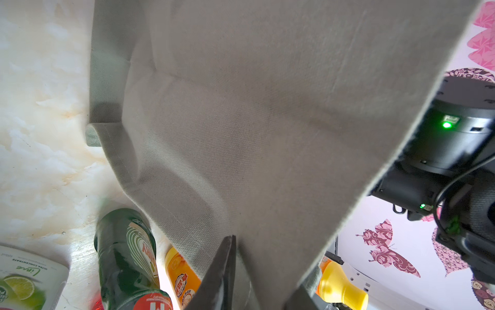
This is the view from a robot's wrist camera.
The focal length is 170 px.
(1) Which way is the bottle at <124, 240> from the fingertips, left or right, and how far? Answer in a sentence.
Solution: My estimate is 13.0 cm left.
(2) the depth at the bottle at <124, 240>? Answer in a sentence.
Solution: I'd estimate 18.0 cm.
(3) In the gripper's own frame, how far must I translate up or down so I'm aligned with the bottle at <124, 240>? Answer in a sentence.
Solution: Go 7.3 cm down.
